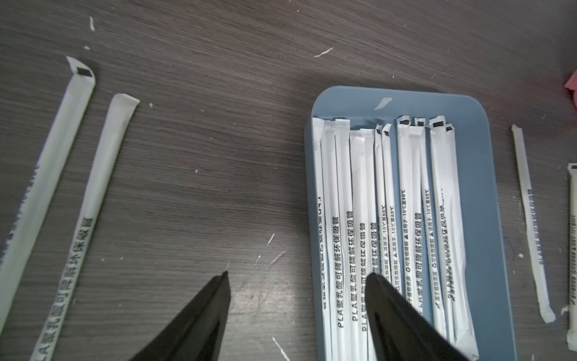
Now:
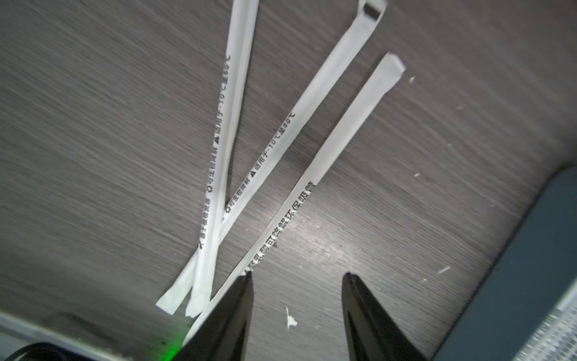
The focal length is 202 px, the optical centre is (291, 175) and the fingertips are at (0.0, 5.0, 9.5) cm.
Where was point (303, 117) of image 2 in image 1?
[54, 165]
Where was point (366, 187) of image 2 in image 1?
[154, 200]
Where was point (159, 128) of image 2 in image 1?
out of view
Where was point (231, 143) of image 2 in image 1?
out of view
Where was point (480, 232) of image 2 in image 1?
[280, 192]
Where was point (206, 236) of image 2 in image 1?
out of view
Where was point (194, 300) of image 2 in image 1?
out of view
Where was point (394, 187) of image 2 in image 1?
[181, 188]
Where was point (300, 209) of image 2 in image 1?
[87, 248]
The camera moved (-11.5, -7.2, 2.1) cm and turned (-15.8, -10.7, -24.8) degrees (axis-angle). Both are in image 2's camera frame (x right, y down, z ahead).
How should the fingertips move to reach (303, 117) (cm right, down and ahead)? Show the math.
Match in image 1: (54, 165)
Lens distortion: small
With the camera's turn undone = (54, 165) rotated by (15.8, 10.7, 24.8) degrees = (142, 28)
Disparity in x = 142 - 303 = -161 px
Pixels from centre = 142 - 291 = -149 px
Depth = (focal length * move right - pixels from centre * move ahead) / disparity = (202 * (-11.5) - (-149) * 2.1) / (-161) = (-2323 - (-312.9)) / (-161) = -2010.1 / (-161) = 12.5 cm
Right of the camera: about 0.7 cm
Down from the camera: about -3.4 cm
Offset = (right, down, depth) - fingertips = (0.7, -3.4, 12.5) - (0.0, 5.0, 9.5) = (0.7, -8.4, 3.0) cm
Would closing now pinch that exact spot? no
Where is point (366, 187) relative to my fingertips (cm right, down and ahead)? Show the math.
Match in image 1: (154, 200)
Lens distortion: small
With the camera's turn undone = (154, 200) rotated by (15.8, 10.7, 24.8) degrees = (212, 97)
Disparity in x = 212 - 366 = -154 px
Pixels from centre = 212 - 291 = -79 px
Depth = (focal length * move right - pixels from centre * move ahead) / disparity = (202 * (-11.5) - (-79) * 2.1) / (-154) = (-2323 - (-165.9)) / (-154) = -2157.1 / (-154) = 14.0 cm
Right of the camera = (x - centre x) * depth / focal length = (366 - 291) * 14.0 / 202 = 5.2 cm
Down from the camera = (y - centre y) * depth / focal length = (187 - 175) * 14.0 / 202 = 0.8 cm
Offset = (right, down, depth) - fingertips = (5.2, 0.8, 14.0) - (0.0, 5.0, 9.5) = (5.2, -4.2, 4.5) cm
Would closing now pinch that exact spot? no
